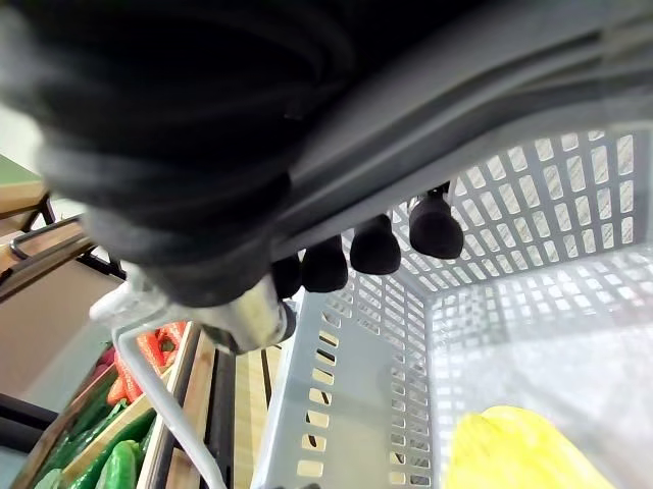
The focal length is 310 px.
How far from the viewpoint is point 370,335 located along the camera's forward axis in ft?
0.878

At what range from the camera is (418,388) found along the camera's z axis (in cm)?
29.1

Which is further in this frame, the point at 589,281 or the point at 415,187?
the point at 589,281

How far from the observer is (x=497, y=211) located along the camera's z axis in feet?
0.796

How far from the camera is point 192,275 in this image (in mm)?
63

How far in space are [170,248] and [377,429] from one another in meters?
0.232

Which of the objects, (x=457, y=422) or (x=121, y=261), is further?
(x=457, y=422)

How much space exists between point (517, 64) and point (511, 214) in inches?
8.89

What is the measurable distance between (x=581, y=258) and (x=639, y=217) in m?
0.055

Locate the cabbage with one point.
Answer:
(520, 448)

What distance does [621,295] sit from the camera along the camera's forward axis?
0.237 meters

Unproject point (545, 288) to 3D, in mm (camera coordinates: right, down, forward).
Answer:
(206, 29, 278)

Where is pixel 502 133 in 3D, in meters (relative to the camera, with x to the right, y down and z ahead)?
(0.037, -0.025, 0.062)

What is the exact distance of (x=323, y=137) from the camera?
0.062 meters

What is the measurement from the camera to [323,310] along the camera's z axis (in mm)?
234

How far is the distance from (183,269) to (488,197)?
236 millimetres

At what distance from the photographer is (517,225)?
0.830ft

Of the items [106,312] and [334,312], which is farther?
[334,312]
